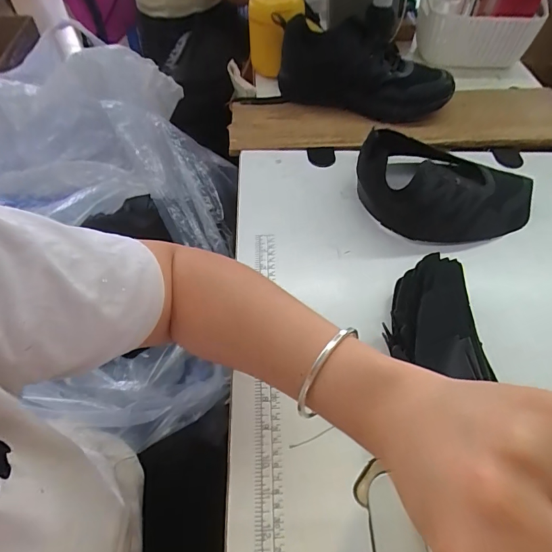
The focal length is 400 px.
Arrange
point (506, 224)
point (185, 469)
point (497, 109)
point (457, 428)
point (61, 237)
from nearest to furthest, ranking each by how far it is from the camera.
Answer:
point (457, 428)
point (61, 237)
point (506, 224)
point (185, 469)
point (497, 109)

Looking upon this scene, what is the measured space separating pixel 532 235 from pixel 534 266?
1.50 inches

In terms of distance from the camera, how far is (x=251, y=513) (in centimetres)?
31.5

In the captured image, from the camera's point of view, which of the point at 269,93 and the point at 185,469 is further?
the point at 269,93

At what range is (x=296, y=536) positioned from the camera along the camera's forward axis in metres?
0.31

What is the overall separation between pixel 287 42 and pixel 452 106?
10.55 inches

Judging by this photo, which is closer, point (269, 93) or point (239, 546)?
point (239, 546)

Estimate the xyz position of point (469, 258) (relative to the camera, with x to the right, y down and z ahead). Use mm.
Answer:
(232, -21, 477)

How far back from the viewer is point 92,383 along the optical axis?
1.412ft

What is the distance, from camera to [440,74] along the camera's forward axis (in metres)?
0.57

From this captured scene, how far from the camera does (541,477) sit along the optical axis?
13.1 centimetres

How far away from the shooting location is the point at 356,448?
1.125ft

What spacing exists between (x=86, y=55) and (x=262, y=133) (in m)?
0.49

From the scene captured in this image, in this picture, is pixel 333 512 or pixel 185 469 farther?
pixel 185 469

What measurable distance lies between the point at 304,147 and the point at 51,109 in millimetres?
506

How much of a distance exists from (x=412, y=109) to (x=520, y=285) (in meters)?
0.30

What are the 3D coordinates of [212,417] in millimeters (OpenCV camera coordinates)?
(-109, 243, 683)

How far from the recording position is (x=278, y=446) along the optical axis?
34.6 cm

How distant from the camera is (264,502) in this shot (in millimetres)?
320

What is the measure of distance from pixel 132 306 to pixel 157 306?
20mm

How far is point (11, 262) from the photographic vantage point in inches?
8.08

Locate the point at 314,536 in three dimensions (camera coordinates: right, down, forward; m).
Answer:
(0.030, 0.202, 0.308)

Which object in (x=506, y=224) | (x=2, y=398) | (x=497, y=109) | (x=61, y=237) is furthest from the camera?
(x=497, y=109)
